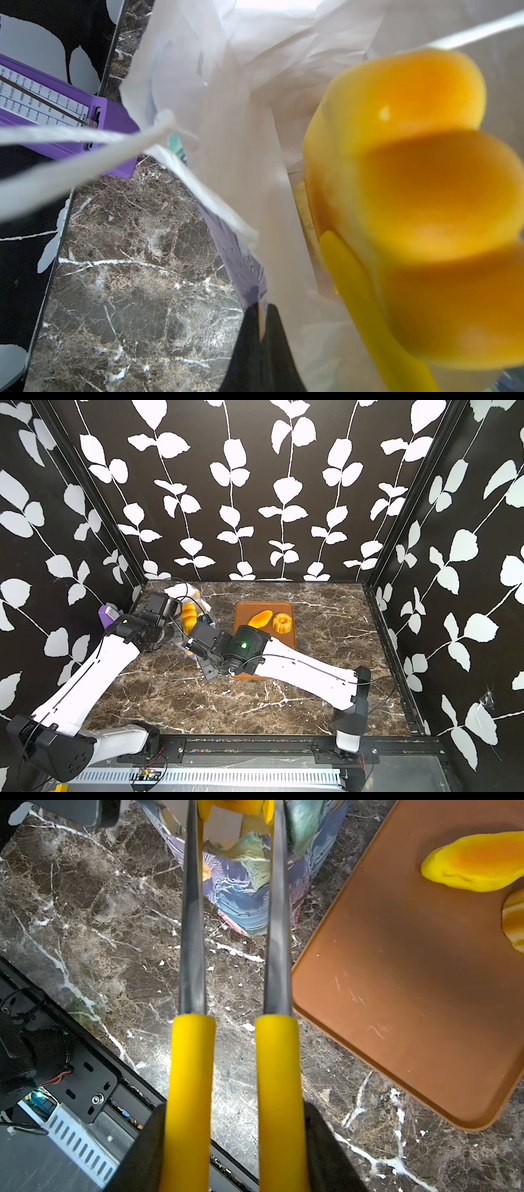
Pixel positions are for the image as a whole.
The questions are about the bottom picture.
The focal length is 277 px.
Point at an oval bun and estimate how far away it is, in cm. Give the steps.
Position in the image: (487, 860)
Edges: (484, 834), (489, 891)
Apparent size = √((489 − 484)² + (891 − 834)²) = 57 px
True size ≈ 6.2 cm
Depth = focal length × true size / apparent size = 277 × 6.2 / 57 = 30.1 cm
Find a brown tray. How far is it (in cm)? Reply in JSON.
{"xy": [416, 1001], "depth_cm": 33.7}
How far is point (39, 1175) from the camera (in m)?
0.362
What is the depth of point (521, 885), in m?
0.338
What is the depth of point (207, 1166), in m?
0.066
